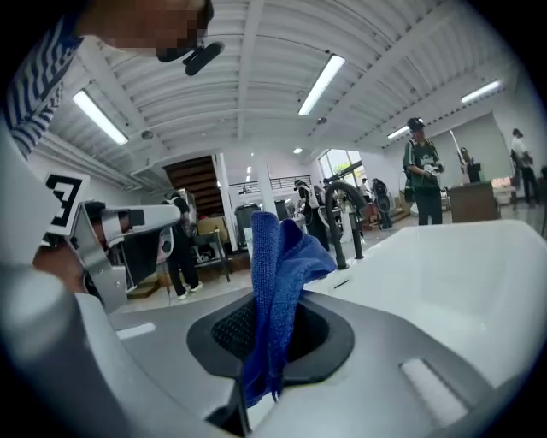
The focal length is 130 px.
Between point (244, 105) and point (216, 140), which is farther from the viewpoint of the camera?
point (216, 140)

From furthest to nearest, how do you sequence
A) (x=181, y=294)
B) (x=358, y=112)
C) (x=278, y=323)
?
(x=358, y=112), (x=181, y=294), (x=278, y=323)

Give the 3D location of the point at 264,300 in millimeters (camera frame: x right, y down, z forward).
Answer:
(-7, 53, 78)

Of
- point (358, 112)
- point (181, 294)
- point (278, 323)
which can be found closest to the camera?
point (278, 323)

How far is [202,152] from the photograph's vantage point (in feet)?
8.040

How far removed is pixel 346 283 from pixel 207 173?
3.751 m

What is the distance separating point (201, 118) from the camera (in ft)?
5.809

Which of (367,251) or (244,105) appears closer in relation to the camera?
(367,251)

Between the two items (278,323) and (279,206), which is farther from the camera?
(279,206)

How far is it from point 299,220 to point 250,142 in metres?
2.041

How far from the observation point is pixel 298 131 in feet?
9.110

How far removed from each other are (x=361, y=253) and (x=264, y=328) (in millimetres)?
532

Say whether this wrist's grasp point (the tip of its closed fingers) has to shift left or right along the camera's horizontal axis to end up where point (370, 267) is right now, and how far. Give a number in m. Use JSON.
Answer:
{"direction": "right", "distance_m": 0.401}

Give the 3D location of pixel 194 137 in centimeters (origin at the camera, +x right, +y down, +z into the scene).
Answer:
(-167.4, -175.6, 217.6)

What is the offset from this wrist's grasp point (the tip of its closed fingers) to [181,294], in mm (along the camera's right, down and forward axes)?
(-1362, 1032, 1409)

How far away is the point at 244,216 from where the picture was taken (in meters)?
2.791

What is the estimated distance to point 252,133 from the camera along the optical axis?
102.24 inches

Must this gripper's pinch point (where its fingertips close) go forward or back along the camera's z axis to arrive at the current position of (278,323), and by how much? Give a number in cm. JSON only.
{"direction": "back", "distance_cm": 3.6}

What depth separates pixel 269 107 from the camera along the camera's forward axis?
1934mm

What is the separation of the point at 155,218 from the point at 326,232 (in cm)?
239.8

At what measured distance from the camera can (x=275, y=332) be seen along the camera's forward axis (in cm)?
6.9

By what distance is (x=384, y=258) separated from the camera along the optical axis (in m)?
0.461

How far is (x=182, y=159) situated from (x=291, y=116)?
2.548m

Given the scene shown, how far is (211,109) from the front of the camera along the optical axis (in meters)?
1.677

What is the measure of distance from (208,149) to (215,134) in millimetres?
353

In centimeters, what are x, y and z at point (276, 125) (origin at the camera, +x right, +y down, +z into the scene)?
(4.4, -210.7, 246.6)

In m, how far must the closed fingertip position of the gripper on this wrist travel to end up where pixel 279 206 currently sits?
2.902
